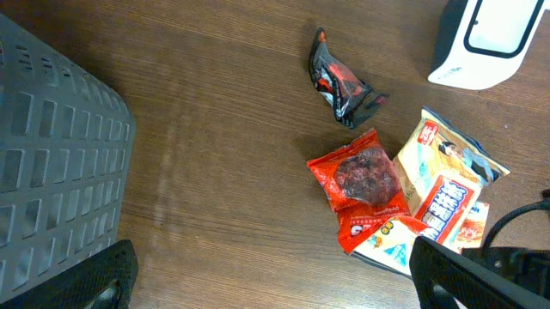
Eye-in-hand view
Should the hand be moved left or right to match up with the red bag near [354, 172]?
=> right
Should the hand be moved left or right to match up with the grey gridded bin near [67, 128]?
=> left
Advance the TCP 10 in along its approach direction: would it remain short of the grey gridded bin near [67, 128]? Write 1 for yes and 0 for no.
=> 0
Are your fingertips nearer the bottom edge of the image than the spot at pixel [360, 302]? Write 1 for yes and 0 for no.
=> 0
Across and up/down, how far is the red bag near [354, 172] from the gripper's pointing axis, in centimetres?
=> right 9.8 and down 10.0
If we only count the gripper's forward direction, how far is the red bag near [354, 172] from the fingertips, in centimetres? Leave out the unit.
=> 23.2
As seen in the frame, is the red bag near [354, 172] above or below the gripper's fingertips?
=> above
